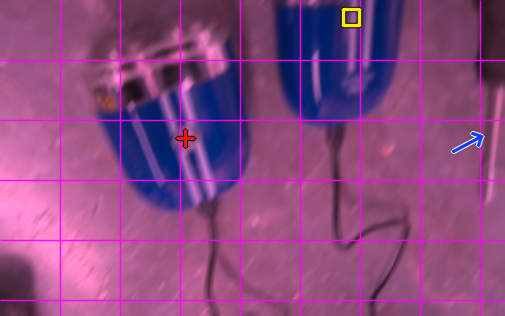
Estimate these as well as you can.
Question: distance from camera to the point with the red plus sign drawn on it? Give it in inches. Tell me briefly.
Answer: Approximately 5.5 in.

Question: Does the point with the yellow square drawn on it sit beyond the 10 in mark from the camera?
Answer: no

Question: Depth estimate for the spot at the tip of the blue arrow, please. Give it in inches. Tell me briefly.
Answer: It's 10.2 in away.

